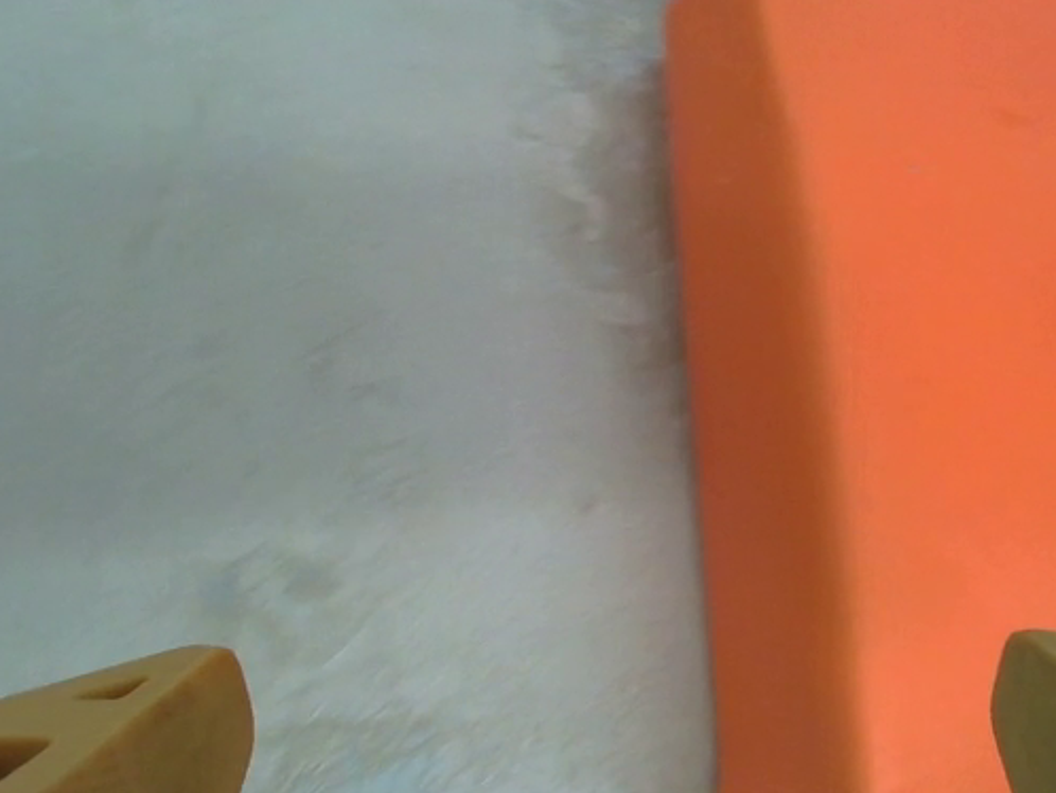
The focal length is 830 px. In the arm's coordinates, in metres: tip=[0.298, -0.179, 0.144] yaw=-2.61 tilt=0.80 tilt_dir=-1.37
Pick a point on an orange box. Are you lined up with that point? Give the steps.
Orange box: at (989, 378)
Going straight down, the gripper lands at: (453, 644)
Offset right in the picture ≈ 0.108 m
Offset up in the picture ≈ 0.059 m
Picture right, in the arm's axes = (cos(yaw), sin(yaw)) = (cos(-2.61), sin(-2.61)) = (-0.862, -0.507)
Picture up, in the arm's axes = (-sin(yaw), cos(yaw)) = (0.507, -0.862)
Move = offset right × picture right + offset up × picture up = 0.108 × (-0.862, -0.507) + 0.059 × (0.507, -0.862) = (-0.063, -0.106) m
New position = tip + move = (0.298, -0.179) + (-0.063, -0.106) = (0.235, -0.285) m
Distance to move = √((-0.063)² + (-0.106)²) = 0.123 m
Lined up (within 0.02 m)? 0.123 ≥ 0.02, so no
